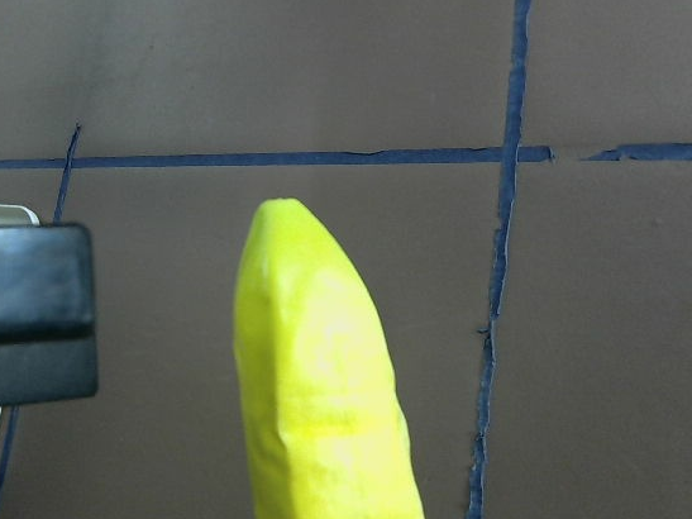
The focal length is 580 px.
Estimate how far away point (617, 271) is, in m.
0.327
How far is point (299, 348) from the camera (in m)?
0.115
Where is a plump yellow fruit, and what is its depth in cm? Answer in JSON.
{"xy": [335, 498], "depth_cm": 11.2}
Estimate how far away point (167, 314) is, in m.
0.469
